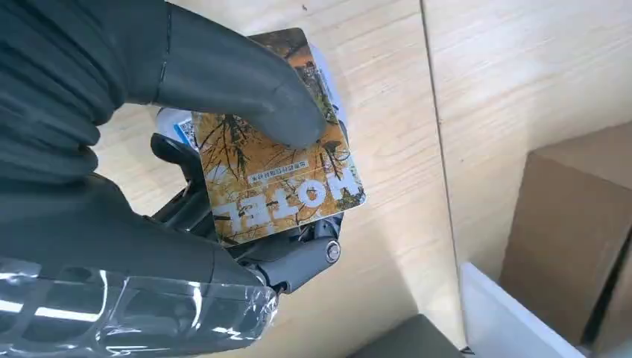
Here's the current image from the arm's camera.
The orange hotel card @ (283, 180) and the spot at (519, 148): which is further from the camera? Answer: spot at (519, 148)
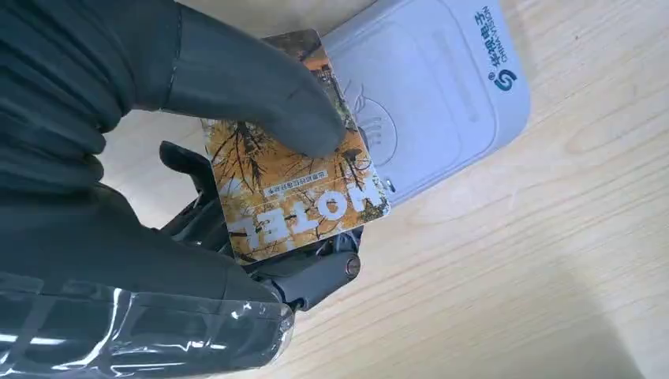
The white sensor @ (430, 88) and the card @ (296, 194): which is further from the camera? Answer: white sensor
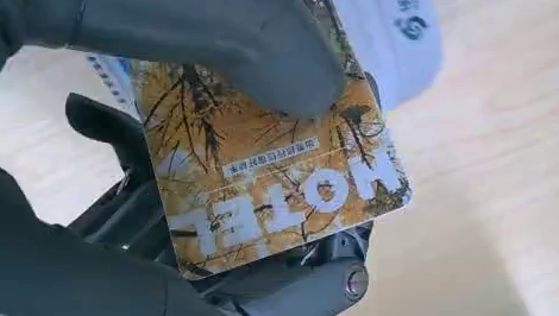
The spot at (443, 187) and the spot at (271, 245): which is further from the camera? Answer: spot at (443, 187)
